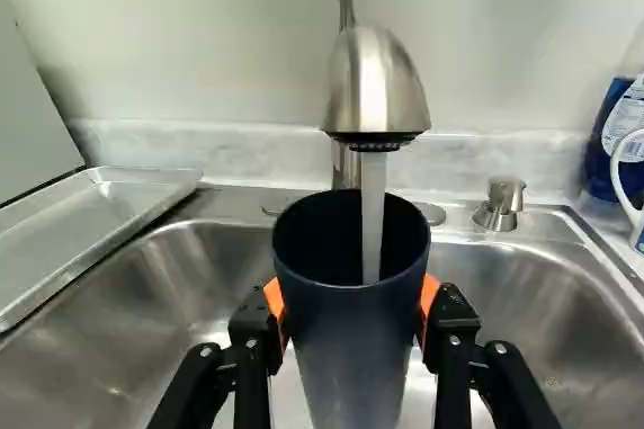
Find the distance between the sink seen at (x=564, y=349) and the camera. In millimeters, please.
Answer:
288 mm
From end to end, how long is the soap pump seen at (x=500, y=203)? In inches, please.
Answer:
2.8 in
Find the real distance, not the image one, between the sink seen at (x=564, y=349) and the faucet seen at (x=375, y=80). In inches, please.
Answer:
13.5 in
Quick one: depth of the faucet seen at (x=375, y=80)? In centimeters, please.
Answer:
11.6 cm
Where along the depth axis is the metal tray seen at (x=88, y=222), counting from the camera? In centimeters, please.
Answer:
36.3 cm
